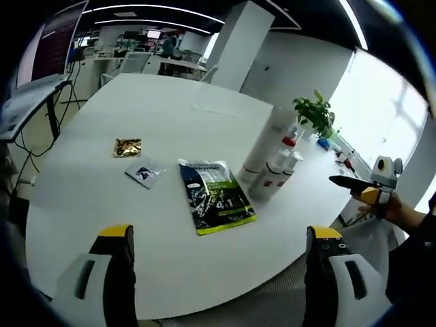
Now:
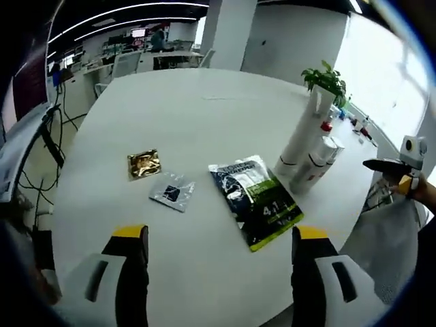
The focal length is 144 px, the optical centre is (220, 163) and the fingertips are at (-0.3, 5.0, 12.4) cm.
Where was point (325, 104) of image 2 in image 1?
[285, 119]
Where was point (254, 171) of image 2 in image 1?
[217, 171]
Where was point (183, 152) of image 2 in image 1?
[162, 146]
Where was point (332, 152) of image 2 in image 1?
[287, 162]
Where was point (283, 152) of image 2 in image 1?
[246, 159]
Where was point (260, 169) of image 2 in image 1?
[223, 171]
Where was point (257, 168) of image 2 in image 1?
[220, 170]
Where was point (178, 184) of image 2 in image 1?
[151, 168]
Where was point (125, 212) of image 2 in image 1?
[103, 180]
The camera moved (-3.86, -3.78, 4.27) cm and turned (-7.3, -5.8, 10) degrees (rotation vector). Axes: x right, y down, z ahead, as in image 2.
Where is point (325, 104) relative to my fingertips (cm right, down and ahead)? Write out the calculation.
In image 1: (285, 119)
Lens distortion: too large to triangulate
Depth ≈ 16.8 cm
Right of the camera ≈ 16.4 cm
Down from the camera ≈ -9.2 cm
From the fingertips = (right, down, depth) − fingertips = (16.4, -9.2, 16.8) − (-0.3, 5.0, 12.4) = (16.7, -14.2, 4.4) cm
Would closing now pinch that exact spot? no
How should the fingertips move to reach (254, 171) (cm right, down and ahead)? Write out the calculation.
In image 1: (217, 171)
Lens distortion: small
Without the rotation = (217, 171) rotated by (7.3, 5.8, -10) degrees = (231, 152)
Parallax in x = 231 − 254 = -23 px
Pixels from centre = 231 − 220 = 11 px
Depth = (focal length × move right − pixels from centre × move ahead) ÷ parallax = (144 × (-3.86) − 11 × 4.27) ÷ (-23) = (-555.84 − 46.97) ÷ (-23) = -602.81 ÷ (-23) = 26.2 cm
Right of the camera = (x − centre x) × depth ÷ focal length = (254 − 220) × 26.2 ÷ 144 = 6.2 cm
Down from the camera = (y − centre y) × depth ÷ focal length = (171 − 163) × 26.2 ÷ 144 = 1.5 cm
From the fingertips = (right, down, depth) − fingertips = (6.2, 1.5, 26.2) − (-0.3, 5.0, 12.4) = (6.5, -3.5, 13.8) cm
Would closing now pinch that exact spot? no
